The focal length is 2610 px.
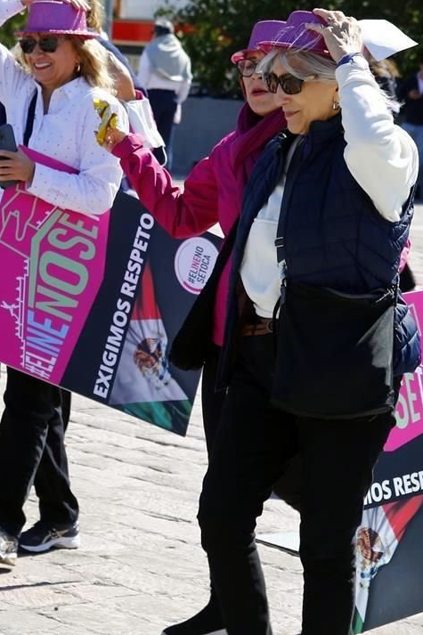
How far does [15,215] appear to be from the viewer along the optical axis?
8935 millimetres

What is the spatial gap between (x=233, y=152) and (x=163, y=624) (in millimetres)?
1735

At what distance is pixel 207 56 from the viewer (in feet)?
144

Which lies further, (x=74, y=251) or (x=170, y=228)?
(x=74, y=251)

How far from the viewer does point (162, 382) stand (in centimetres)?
980

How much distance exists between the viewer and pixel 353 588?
6461 millimetres

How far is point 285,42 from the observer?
6208 mm

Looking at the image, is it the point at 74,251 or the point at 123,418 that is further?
the point at 123,418

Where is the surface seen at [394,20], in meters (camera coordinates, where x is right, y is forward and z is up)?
(2.84, 40.62, 4.61)

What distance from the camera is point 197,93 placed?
42532 millimetres

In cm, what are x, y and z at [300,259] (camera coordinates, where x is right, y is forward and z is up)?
(21, 620, 14)

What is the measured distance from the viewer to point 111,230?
361 inches

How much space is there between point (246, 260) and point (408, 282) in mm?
6422

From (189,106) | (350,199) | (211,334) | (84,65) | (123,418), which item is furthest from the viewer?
(189,106)

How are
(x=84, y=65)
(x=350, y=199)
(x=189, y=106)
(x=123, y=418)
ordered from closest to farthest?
1. (x=350, y=199)
2. (x=84, y=65)
3. (x=123, y=418)
4. (x=189, y=106)

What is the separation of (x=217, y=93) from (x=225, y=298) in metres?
36.3

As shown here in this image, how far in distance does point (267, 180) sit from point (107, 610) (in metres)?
2.14

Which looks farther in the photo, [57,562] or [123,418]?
[123,418]

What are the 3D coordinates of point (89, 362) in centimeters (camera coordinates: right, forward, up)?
(-43, 923, -16)

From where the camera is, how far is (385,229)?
6180 mm

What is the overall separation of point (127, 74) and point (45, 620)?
2.23 m

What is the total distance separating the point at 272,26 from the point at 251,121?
628 millimetres

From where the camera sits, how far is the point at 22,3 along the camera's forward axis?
9047 millimetres
